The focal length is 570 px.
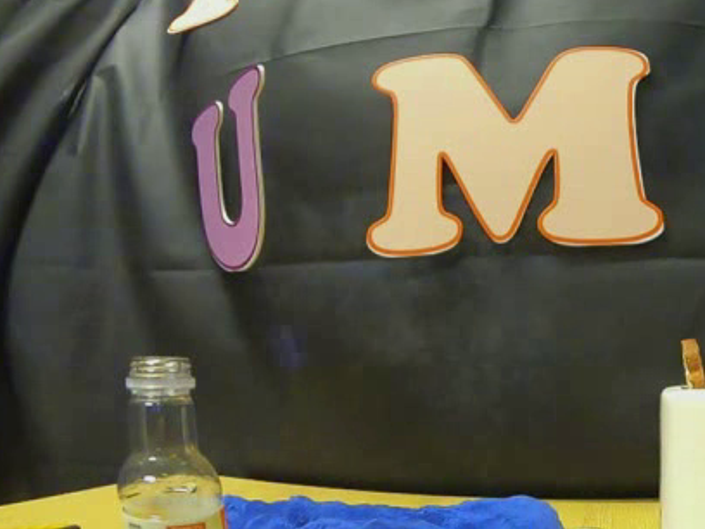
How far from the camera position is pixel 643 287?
2.010 feet

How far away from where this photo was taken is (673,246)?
0.605 m

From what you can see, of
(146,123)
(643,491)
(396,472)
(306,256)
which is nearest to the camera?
(643,491)

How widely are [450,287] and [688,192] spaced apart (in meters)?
0.346

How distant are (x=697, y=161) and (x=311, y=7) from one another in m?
0.754

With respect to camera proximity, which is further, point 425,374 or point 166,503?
point 425,374

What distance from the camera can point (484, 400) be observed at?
0.697 m

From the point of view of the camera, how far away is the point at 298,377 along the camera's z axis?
824 millimetres

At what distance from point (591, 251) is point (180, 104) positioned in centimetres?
85.5

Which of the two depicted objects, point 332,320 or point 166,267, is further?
point 166,267

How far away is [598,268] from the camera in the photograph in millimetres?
641

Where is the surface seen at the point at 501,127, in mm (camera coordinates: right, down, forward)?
(189, -218, 723)

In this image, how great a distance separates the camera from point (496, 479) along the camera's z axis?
688mm

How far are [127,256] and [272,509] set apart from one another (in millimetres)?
694

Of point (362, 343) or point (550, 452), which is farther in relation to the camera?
point (362, 343)

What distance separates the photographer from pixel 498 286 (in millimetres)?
694

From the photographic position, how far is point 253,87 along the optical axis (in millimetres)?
844

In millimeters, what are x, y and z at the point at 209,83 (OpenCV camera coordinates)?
(-309, -397, 1016)

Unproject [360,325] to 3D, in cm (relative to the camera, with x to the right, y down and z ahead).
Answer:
(1.1, 9.7, 77.9)

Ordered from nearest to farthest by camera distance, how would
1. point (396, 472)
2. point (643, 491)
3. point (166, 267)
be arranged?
1. point (643, 491)
2. point (396, 472)
3. point (166, 267)

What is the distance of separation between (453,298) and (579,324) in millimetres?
171

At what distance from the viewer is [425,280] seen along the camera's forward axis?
0.740 m

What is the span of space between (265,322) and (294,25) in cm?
60.7
